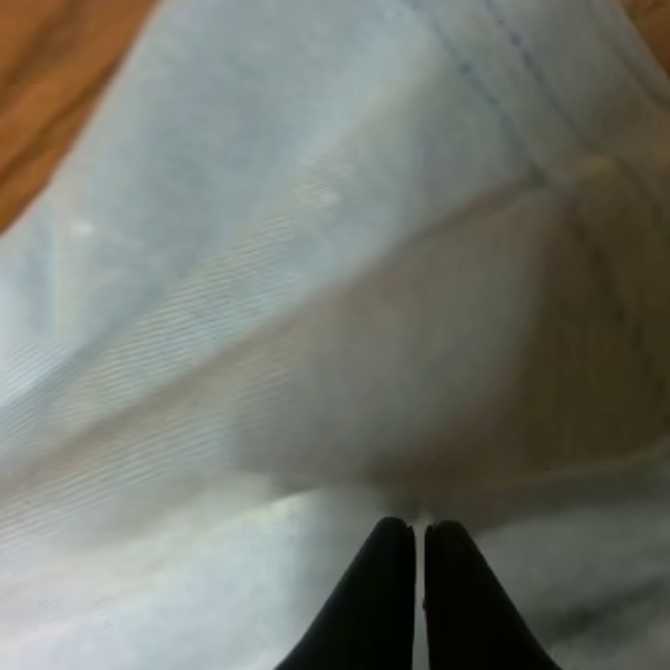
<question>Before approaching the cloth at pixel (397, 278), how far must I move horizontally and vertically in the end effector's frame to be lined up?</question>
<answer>left 0.003m, up 0.037m</answer>
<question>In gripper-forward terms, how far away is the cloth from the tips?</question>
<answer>0.015m</answer>
